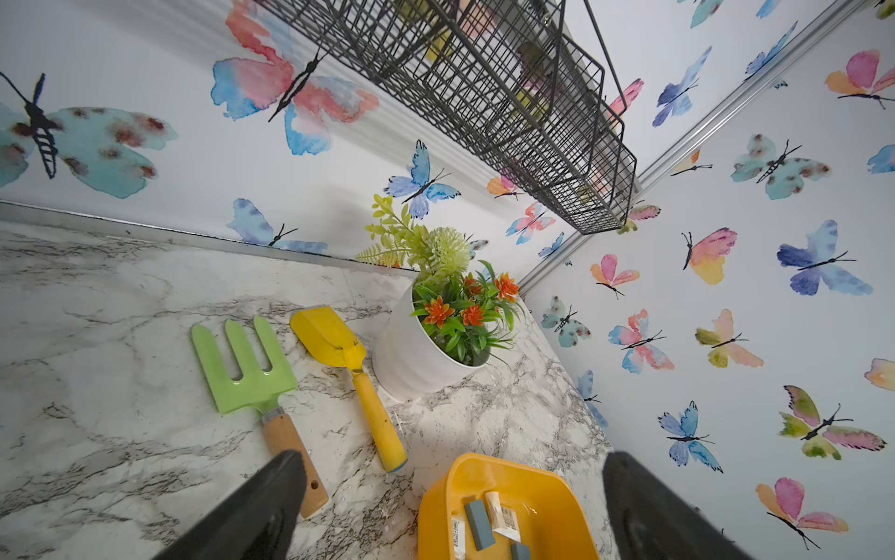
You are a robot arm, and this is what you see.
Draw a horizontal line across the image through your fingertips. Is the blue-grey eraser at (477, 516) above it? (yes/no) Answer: no
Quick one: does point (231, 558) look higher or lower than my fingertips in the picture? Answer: lower
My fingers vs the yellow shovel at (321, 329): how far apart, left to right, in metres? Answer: left by 0.151 m
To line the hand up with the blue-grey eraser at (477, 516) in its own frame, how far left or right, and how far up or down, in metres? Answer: right by 0.030 m and down by 0.308 m
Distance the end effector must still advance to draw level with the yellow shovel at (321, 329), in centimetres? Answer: around 24.1 cm
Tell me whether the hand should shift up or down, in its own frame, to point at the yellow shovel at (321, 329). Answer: down
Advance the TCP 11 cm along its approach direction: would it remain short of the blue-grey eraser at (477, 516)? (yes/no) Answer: yes
